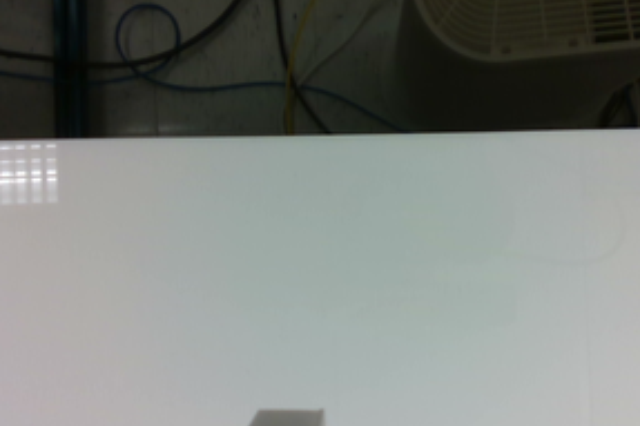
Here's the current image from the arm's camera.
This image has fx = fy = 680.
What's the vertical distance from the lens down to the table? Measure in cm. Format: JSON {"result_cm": 30.8}
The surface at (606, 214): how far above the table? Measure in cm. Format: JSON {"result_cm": 0.0}
